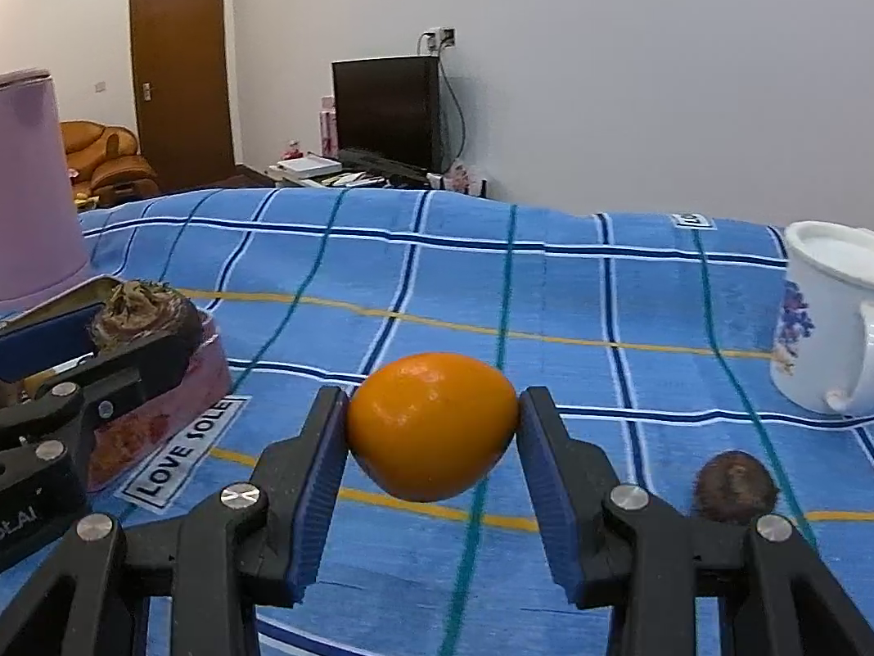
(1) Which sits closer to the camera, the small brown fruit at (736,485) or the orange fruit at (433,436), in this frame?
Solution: Looks like the orange fruit.
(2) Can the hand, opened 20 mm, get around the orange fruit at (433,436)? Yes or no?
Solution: no
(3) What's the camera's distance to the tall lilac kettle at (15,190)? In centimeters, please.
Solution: The camera is 34.8 cm from the tall lilac kettle at (15,190).
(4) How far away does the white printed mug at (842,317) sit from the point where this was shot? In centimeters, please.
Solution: 20.5 cm, roughly.
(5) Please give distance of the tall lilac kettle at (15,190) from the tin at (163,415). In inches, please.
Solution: It's about 12.3 in.
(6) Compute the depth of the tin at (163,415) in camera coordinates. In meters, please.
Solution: The depth is 0.234 m.
